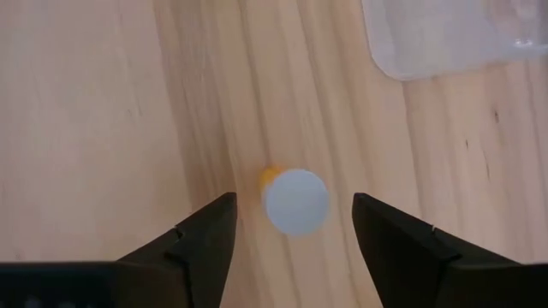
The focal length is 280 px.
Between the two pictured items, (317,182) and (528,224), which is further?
(528,224)

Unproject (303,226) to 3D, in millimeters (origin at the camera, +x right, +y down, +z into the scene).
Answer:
(12, 28, 112)

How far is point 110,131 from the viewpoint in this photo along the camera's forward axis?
0.159m

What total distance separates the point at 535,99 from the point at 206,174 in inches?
9.06

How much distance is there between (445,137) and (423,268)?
0.492 feet

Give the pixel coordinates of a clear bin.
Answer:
(445, 38)

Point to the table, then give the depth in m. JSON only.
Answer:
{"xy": [86, 128], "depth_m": 0.158}

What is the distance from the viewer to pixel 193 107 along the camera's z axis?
0.165 meters

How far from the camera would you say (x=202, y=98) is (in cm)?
16.5

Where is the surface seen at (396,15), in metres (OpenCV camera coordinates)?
(0.079, -0.090, 0.177)

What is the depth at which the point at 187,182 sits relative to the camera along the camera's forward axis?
0.546ft

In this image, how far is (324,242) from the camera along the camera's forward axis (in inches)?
7.09

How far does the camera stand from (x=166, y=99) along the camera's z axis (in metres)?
0.162

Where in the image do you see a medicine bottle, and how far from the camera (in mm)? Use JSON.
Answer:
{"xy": [295, 201], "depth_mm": 111}

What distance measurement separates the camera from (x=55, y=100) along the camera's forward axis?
0.155m

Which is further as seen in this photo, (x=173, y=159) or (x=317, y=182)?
(x=173, y=159)

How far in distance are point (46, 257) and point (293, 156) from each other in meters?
0.155

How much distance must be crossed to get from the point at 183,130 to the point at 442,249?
5.57 inches

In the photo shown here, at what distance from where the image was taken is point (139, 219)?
0.164m

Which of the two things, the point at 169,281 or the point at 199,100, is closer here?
the point at 169,281
